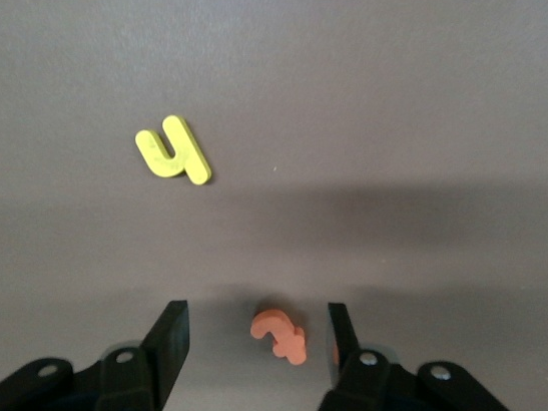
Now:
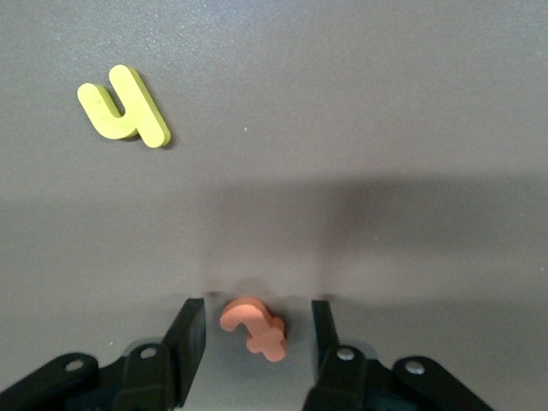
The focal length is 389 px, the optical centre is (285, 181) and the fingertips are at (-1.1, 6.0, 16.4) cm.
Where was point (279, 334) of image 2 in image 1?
[301, 340]
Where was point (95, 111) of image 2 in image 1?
[150, 154]
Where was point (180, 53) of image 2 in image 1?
[221, 105]
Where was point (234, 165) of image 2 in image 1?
[265, 198]
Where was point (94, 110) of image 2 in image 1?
[149, 153]
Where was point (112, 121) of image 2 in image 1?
[164, 162]
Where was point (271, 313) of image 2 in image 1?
[294, 323]
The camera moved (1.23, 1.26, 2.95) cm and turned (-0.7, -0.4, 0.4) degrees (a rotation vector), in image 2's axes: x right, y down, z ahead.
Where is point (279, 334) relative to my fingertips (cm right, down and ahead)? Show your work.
Match in image 1: (301, 340)
Lens distortion: small
With the camera's turn undone = (301, 340) rotated by (0.7, 0.4, -0.4) degrees = (305, 334)
Disparity in x = 305 - 279 = 26 px
Pixels from centre = 305 - 285 = 20 px
Depth = (focal length × move right - pixels from centre × move ahead) / disparity = (389 × 1.23 - 20 × 2.95) / 26 = (478.47 - 59) / 26 = 419.47 / 26 = 16.1 cm
Right of the camera = (x - centre x) × depth / focal length = (279 - 285) × 16.1 / 389 = -0.2 cm
Down from the camera = (y - centre y) × depth / focal length = (334 - 181) × 16.1 / 389 = 6.3 cm
Offset = (right, down, depth) - fingertips = (-0.2, 6.3, 16.1) - (-1.1, 6.0, 16.4) = (0.9, 0.3, -0.3) cm
Is that point where the fingertips would close? yes
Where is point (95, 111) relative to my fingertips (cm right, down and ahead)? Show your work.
Match in image 1: (150, 154)
Lens distortion: small
With the camera's turn undone = (150, 154) rotated by (0.7, 0.4, -0.4) degrees = (153, 150)
Disparity in x = 153 - 95 = 58 px
Pixels from centre = 153 - 285 = -132 px
Depth = (focal length × move right - pixels from centre × move ahead) / disparity = (389 × 1.23 - (-132) × 2.95) / 58 = (478.47 - (-389.4)) / 58 = 867.87 / 58 = 15.0 cm
Right of the camera = (x - centre x) × depth / focal length = (95 - 285) × 15.0 / 389 = -7.3 cm
Down from the camera = (y - centre y) × depth / focal length = (111 - 181) × 15.0 / 389 = -2.7 cm
Offset = (right, down, depth) - fingertips = (-7.3, -2.7, 15.0) - (-1.1, 6.0, 16.4) = (-6.2, -8.7, -1.4) cm
Is that point where the fingertips would close? no
